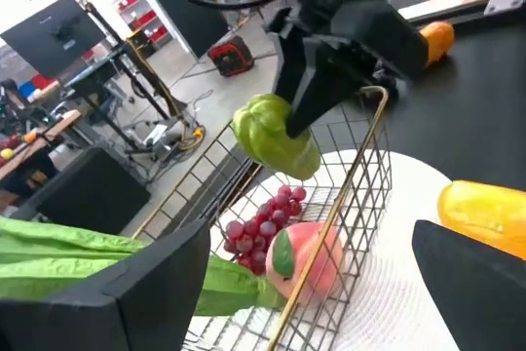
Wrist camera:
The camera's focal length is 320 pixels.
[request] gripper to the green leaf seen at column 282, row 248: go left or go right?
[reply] Left.
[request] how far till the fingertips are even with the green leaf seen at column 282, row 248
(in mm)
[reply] 153 mm.
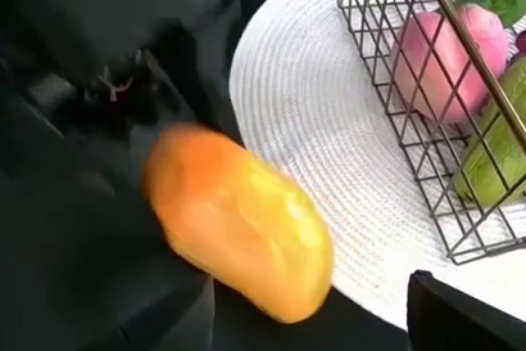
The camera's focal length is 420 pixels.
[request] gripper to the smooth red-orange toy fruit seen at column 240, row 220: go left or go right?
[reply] Left.
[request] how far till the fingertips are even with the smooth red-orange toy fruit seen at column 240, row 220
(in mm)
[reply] 94 mm.
